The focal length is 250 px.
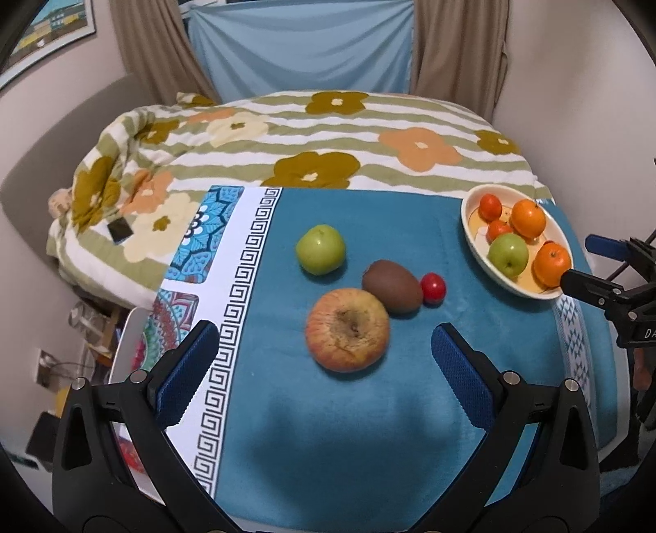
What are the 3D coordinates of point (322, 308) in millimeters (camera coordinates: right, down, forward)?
(-3, 44, 194)

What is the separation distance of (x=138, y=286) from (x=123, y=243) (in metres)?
0.18

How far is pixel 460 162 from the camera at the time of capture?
0.72 meters

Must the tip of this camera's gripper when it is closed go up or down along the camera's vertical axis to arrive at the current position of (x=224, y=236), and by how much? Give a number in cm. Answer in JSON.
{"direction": "up", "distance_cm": 5.4}

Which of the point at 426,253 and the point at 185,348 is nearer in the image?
the point at 185,348

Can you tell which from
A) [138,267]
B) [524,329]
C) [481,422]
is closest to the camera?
[481,422]

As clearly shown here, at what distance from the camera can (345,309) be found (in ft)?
0.63

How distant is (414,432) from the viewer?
175mm

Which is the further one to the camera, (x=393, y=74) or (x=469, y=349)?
(x=393, y=74)

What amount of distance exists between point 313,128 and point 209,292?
0.79 m

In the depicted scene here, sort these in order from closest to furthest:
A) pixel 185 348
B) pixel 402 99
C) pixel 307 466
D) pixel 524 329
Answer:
pixel 185 348 → pixel 307 466 → pixel 524 329 → pixel 402 99

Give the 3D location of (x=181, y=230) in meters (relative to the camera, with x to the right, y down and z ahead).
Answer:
(-0.384, -0.055, 0.589)

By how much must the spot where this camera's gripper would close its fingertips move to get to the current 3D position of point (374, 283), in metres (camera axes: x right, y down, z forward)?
(0.046, -0.004, 0.108)

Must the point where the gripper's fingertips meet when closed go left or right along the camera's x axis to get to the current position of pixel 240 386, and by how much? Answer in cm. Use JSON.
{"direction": "left", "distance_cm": 8.2}

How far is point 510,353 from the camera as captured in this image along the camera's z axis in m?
0.21

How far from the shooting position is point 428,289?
0.24 meters

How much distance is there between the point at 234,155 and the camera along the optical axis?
2.585ft

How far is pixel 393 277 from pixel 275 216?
18.6cm

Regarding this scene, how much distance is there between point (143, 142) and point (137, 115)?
0.13 meters

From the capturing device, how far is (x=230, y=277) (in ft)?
0.93

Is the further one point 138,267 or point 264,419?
point 138,267

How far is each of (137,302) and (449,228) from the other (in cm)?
69.6

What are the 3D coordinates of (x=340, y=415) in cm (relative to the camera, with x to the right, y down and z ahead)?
(1.3, 14.7, 19.1)

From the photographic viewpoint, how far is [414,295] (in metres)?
0.23

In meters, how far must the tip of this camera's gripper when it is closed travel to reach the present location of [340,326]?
0.06

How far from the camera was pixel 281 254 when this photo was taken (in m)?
0.30

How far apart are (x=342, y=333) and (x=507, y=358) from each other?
0.20 m
